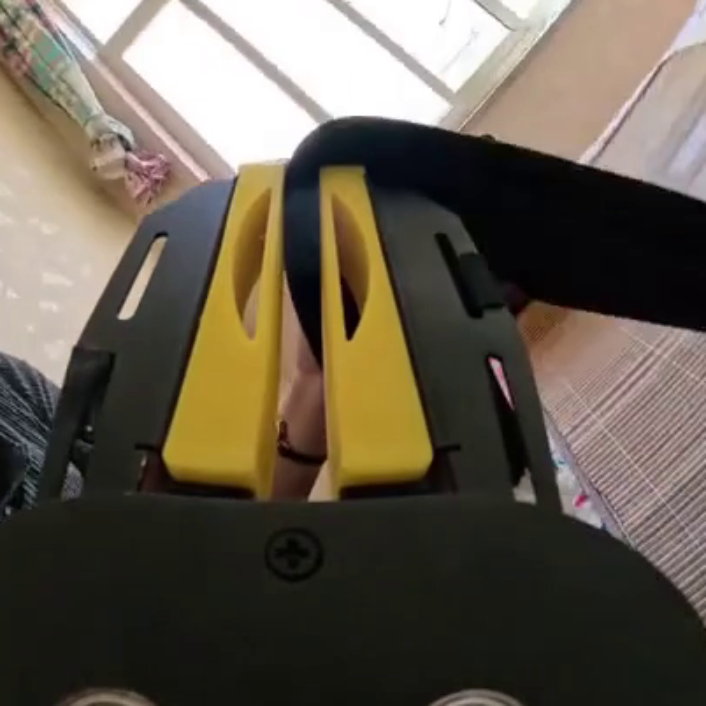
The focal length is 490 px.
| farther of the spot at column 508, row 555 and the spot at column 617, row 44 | The spot at column 617, row 44. |
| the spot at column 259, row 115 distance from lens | 185 cm. |
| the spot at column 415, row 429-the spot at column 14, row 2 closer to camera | The spot at column 415, row 429. |
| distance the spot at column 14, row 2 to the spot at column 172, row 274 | 267 cm. |
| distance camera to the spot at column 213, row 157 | 188 cm. |
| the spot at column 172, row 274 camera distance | 8 cm. |
